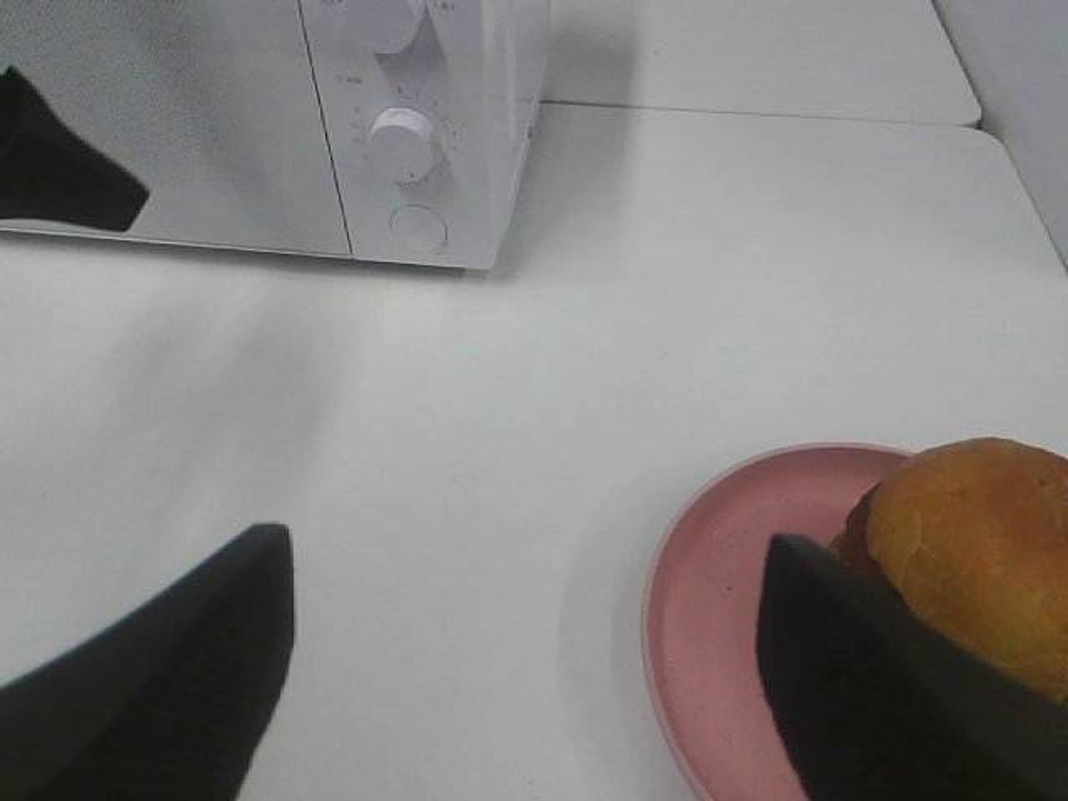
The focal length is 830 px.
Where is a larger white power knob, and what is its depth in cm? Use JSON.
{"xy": [406, 151], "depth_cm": 45.2}
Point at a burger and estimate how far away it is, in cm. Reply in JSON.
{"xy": [962, 533], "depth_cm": 26.3}
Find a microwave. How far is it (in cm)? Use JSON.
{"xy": [346, 129], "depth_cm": 46.4}
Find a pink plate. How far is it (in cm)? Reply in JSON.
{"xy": [798, 491], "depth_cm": 39.9}
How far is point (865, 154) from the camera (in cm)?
61.9
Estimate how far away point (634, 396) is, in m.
0.464
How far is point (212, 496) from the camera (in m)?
0.428
